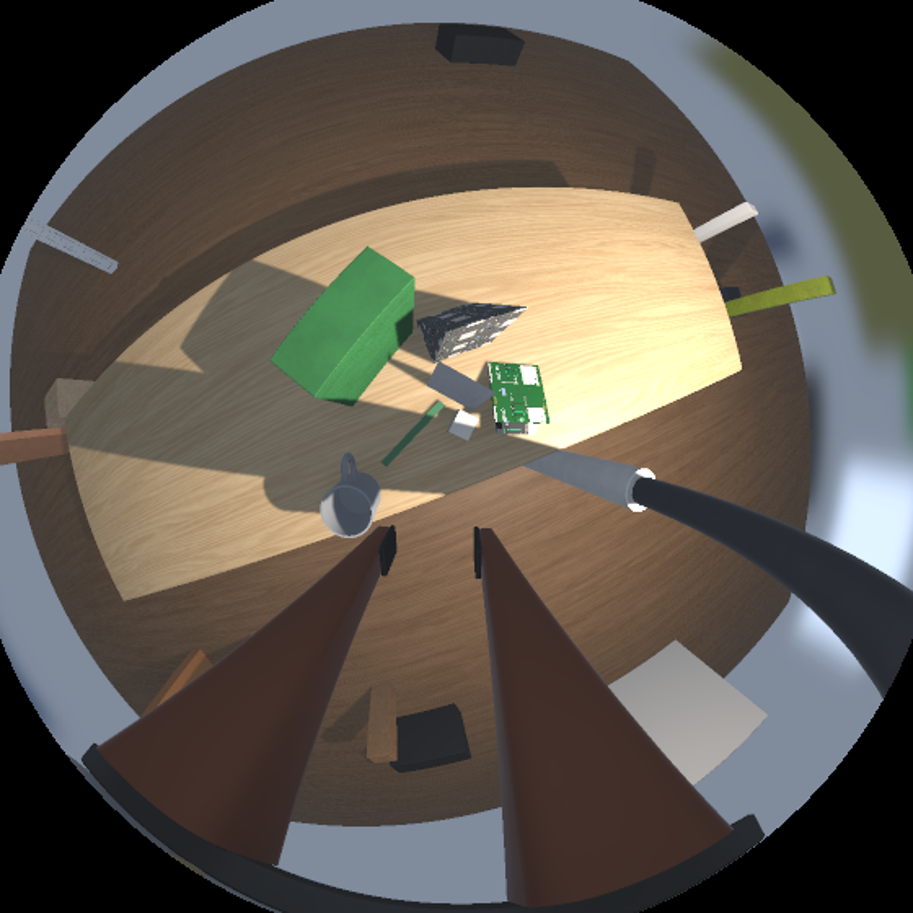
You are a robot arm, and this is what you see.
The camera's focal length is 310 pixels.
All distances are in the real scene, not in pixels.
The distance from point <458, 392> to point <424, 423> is 8 centimetres.
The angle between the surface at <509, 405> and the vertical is 65 degrees.
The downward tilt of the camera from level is 79 degrees.
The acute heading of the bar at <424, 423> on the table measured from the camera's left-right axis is 46 degrees.
